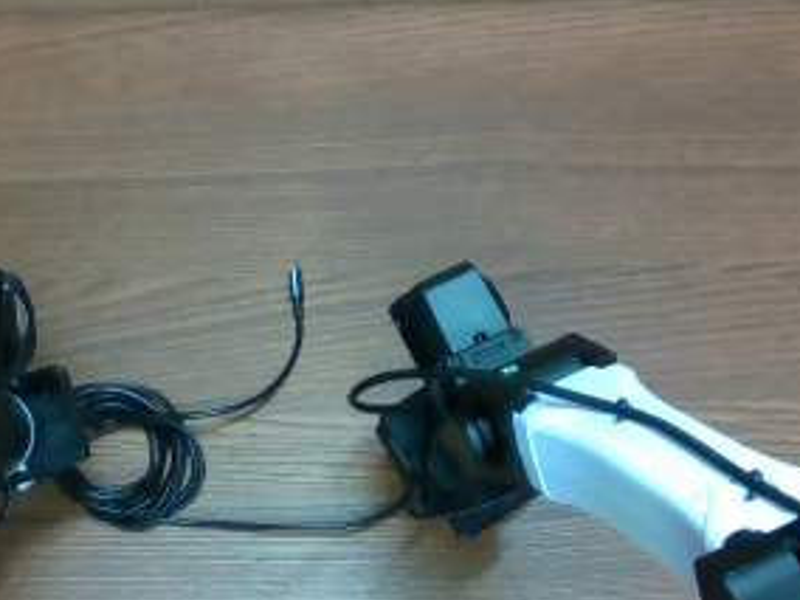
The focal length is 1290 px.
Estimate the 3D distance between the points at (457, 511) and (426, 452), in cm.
4.6
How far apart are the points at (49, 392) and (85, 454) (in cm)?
4.6
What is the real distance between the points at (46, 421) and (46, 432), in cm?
0.7
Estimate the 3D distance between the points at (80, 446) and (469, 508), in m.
0.257
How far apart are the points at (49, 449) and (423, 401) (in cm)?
24.8
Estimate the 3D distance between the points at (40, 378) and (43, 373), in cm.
0.4
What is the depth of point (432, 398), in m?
0.856
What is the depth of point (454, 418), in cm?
68.8
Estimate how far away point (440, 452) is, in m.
0.804
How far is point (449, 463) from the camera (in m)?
0.802
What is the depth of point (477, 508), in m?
0.846
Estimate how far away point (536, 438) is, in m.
0.641
